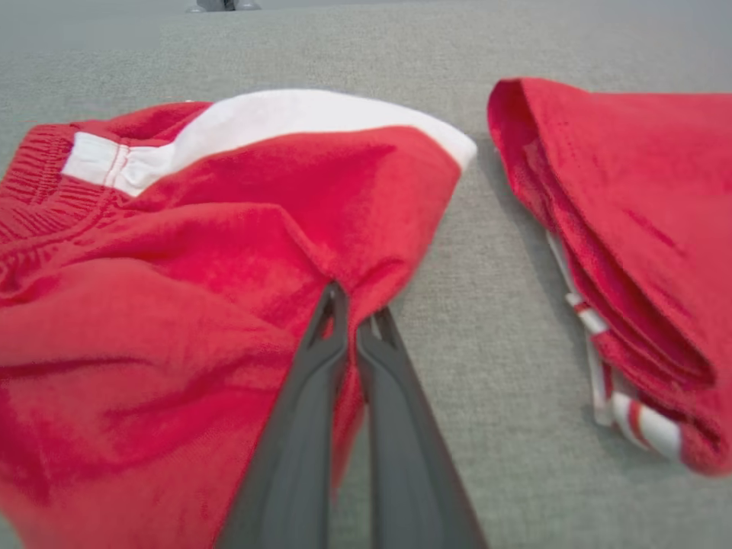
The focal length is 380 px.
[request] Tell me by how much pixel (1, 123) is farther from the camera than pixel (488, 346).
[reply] 6.4 cm
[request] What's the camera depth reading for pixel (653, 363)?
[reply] 11.2 cm
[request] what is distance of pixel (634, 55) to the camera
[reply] 24.2 cm
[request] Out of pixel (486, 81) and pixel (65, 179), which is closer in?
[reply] pixel (65, 179)
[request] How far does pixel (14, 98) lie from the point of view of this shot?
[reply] 21.5 cm
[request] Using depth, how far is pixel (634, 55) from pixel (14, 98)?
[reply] 40.1 cm
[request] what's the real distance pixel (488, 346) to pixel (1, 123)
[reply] 28.9 cm
